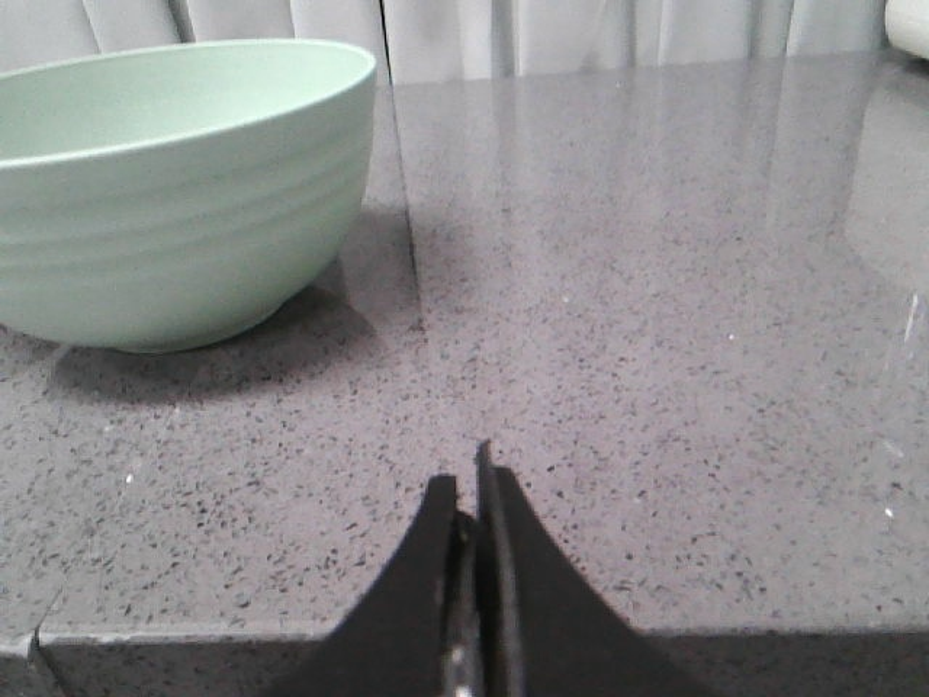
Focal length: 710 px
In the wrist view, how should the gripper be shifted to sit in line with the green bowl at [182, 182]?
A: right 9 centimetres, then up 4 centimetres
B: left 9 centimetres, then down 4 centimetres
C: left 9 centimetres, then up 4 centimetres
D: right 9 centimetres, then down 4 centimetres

C

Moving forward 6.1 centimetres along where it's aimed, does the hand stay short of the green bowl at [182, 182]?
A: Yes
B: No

A

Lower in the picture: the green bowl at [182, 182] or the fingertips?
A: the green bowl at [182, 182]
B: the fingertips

B

